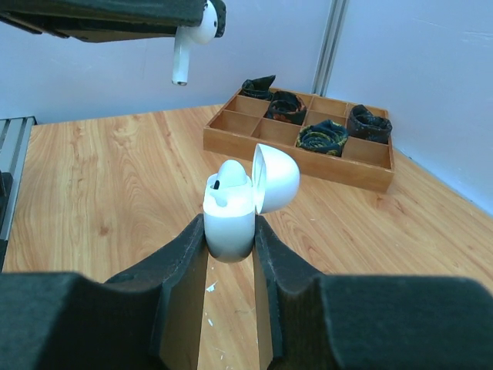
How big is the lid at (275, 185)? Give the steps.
Real span ~ 2.5 cm
Endpoints: (275, 149), (275, 210)
Apparent span = 210 - 149 = 61 px
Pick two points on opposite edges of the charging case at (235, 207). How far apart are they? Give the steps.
Real span ~ 4.8 cm
Endpoints: (207, 243), (281, 150)
Apparent span = sqrt((281 - 207)**2 + (243 - 150)**2) = 119 px
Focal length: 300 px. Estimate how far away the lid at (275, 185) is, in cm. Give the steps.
Distance = focal length * real span / apparent span = 300 * 2.5 / 61 = 12.3 cm
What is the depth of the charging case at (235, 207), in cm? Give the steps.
Distance = focal length * real span / apparent span = 300 * 4.8 / 119 = 12.1 cm
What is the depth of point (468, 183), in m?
0.554
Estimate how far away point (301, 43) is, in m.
0.778
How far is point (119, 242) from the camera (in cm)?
39.9
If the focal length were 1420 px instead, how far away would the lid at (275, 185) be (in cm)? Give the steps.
Distance = focal length * real span / apparent span = 1420 * 2.5 / 61 = 58.2 cm
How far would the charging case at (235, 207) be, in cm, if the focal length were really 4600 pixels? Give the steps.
Distance = focal length * real span / apparent span = 4600 * 4.8 / 119 = 185.5 cm
